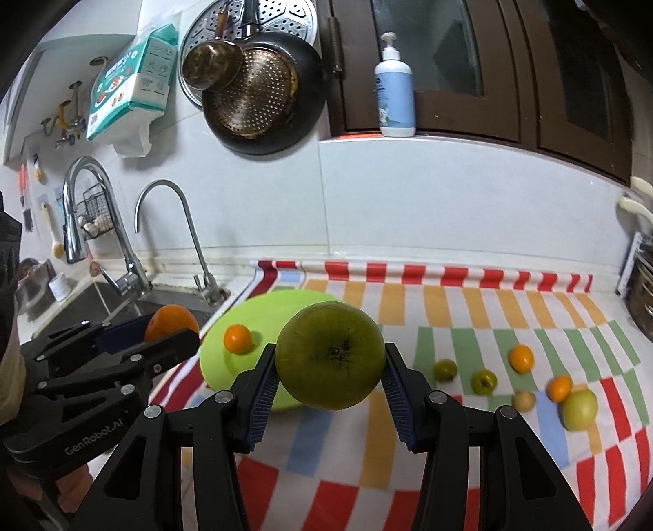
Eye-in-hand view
Query: Check which of the big green apple @ (331, 355) and point (480, 120) is farther from the camera. Answer in JSON.
Result: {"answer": "point (480, 120)"}
Query: how far is it the big green apple @ (331, 355) to the striped cloth @ (469, 327)
Use inches. Answer in JSON.
Result: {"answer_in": 12.2}
Query: Work out how far the striped cloth @ (469, 327) is from the camera's viewpoint. Use inches. Answer in JSON.
Result: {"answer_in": 12.7}
Query: whether point (353, 228) is farther from the viewer than point (165, 386)
Answer in JSON.
Result: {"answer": true}
